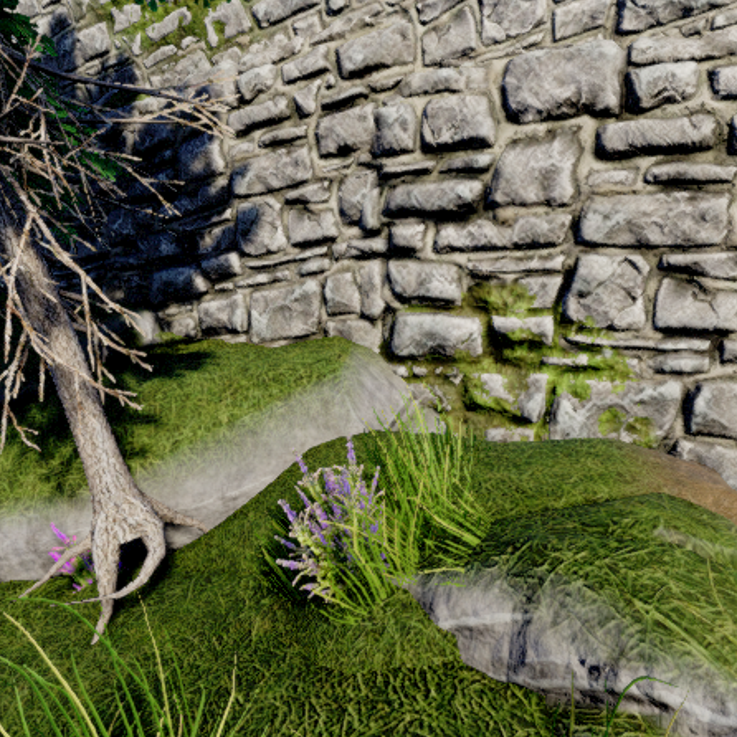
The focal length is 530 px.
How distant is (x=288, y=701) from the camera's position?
225 cm

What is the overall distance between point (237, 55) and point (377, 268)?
3.00m

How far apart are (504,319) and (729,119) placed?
7.21ft

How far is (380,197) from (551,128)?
1.61m

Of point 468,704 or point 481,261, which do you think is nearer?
point 468,704

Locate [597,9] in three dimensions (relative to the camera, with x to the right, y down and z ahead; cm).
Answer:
(192, -304, 474)

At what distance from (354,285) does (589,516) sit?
12.3 ft

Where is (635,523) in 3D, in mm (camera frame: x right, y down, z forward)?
(1096, 643, 2241)

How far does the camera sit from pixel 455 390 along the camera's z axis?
530cm

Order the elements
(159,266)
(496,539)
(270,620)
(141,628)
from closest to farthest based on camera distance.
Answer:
(496,539)
(270,620)
(141,628)
(159,266)

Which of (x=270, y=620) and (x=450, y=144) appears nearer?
(x=270, y=620)

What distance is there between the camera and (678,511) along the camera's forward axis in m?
2.47

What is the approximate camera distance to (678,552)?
196 cm

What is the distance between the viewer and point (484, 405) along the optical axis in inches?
205

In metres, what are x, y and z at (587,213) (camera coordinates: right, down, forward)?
(1.83, -1.29, 4.64)

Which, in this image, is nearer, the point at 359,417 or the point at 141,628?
the point at 141,628

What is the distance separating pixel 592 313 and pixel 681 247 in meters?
0.82

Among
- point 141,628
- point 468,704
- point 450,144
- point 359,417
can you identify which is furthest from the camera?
point 450,144

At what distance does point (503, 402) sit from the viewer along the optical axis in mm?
5140

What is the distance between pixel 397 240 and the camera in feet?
17.2

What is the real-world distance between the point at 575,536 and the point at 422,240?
359 cm

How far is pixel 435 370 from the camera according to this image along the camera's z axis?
5314mm

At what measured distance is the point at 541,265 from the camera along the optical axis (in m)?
4.87
